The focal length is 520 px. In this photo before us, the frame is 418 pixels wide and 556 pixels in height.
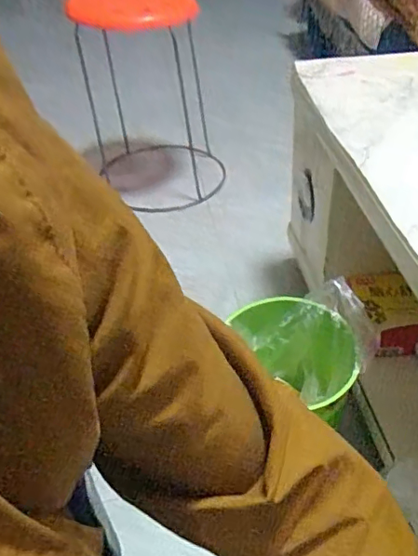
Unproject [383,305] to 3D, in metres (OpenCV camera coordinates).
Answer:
(0.320, 0.054, 0.908)

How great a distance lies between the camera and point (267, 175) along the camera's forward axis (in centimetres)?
175.7

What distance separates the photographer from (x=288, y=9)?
236.0cm

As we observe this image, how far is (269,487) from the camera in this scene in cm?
26.9

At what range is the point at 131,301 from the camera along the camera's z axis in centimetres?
22.7

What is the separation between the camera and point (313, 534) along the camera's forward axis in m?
0.299

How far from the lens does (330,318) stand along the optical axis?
0.757 metres

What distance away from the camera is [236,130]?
1.848m

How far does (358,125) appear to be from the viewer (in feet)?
2.508

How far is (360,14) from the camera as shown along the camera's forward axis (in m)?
1.446
